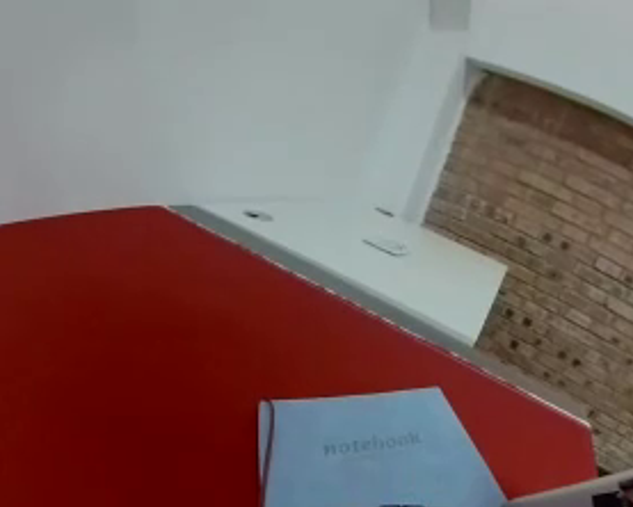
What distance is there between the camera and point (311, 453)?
0.20 metres

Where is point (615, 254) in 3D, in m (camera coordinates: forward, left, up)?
(1.049, -1.148, 0.059)

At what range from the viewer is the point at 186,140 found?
0.67 metres

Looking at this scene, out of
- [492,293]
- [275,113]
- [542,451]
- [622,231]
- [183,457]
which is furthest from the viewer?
[622,231]

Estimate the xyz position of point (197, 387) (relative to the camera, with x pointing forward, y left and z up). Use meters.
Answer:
(0.262, 0.098, -0.101)

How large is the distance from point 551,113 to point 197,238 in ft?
4.46

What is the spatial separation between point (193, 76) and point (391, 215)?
863mm

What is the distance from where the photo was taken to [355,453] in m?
0.20

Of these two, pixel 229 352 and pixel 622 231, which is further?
pixel 622 231

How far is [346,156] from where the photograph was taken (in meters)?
1.14

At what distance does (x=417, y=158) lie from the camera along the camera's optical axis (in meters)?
1.27

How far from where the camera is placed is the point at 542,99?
1.18m

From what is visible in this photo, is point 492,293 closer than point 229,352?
No

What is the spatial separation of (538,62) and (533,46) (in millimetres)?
66

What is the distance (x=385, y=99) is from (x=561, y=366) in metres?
1.29

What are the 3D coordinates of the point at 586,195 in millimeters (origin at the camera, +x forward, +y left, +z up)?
(1110, -1018, 285)

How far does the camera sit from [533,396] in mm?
351

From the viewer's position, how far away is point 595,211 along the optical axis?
1.09m

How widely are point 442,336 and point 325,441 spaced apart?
0.29 m

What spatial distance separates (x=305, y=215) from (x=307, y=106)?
11.27 inches

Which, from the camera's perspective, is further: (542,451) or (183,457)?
(542,451)

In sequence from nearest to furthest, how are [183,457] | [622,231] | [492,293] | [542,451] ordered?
[183,457]
[542,451]
[492,293]
[622,231]

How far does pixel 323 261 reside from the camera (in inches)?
23.95
